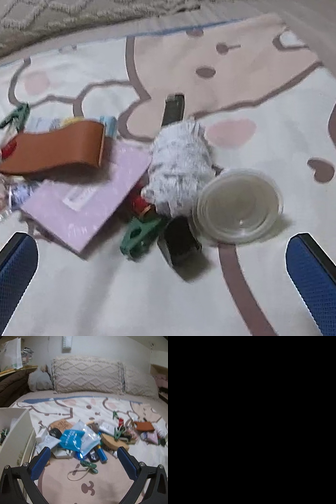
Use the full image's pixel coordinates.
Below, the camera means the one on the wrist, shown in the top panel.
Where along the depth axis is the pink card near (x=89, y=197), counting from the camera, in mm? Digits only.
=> 204
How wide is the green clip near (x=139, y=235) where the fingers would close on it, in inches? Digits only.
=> 0.8
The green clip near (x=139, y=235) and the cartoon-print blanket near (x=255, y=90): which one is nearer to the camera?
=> green clip
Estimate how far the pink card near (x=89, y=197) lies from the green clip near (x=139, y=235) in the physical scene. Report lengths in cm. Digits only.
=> 4.6
